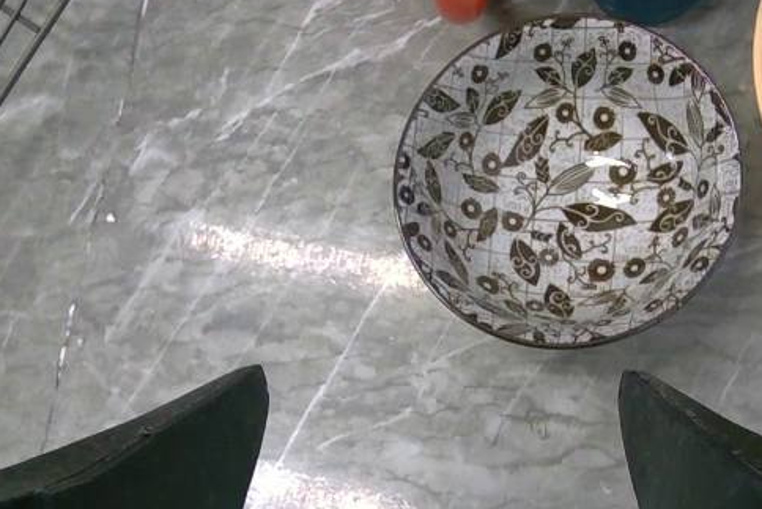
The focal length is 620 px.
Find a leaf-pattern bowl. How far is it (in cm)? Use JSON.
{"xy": [569, 169], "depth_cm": 25.6}
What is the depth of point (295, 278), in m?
0.282
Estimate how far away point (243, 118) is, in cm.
29.6
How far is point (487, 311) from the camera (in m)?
0.215
